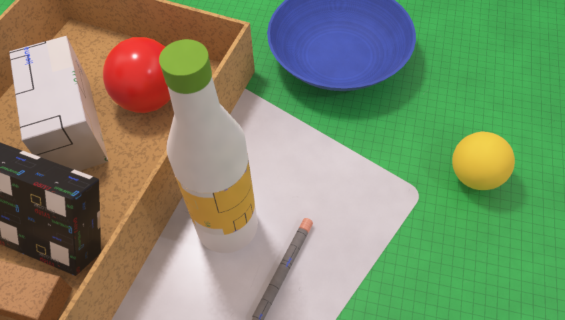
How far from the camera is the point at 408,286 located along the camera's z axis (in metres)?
0.48

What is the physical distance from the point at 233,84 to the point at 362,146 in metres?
0.15

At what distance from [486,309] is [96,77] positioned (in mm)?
483

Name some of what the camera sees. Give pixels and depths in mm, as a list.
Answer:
- ball (483, 161): 492 mm
- box (56, 105): 510 mm
- bowl (341, 41): 645 mm
- bottle (208, 152): 374 mm

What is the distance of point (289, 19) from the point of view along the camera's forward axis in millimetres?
639

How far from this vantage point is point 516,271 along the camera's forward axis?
0.49 m

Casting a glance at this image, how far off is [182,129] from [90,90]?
294 millimetres

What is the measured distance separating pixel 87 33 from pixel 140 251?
1.055 ft

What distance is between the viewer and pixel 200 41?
61.4 centimetres

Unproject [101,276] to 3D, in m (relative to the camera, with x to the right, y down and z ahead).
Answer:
(-0.146, 0.094, 0.430)

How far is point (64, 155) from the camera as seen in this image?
1.725ft

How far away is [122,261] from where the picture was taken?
45.6 cm

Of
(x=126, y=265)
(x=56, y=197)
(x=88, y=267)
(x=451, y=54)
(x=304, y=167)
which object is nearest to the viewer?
(x=56, y=197)

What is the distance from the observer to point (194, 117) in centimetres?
35.1

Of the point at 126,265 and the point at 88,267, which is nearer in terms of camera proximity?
the point at 126,265

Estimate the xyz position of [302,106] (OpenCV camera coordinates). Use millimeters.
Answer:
(22, -60, 597)

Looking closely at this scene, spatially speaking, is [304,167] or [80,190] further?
[304,167]

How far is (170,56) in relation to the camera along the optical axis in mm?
326
